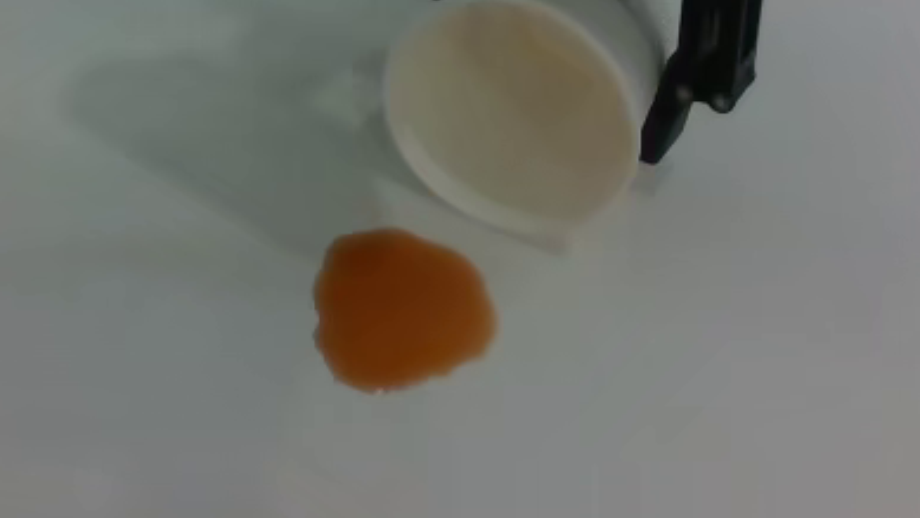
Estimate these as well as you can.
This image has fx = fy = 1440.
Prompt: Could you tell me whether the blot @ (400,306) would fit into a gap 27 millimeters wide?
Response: No

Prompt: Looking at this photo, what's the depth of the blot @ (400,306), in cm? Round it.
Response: Approximately 38 centimeters

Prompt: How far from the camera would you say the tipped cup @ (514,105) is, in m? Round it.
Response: Approximately 0.40 meters

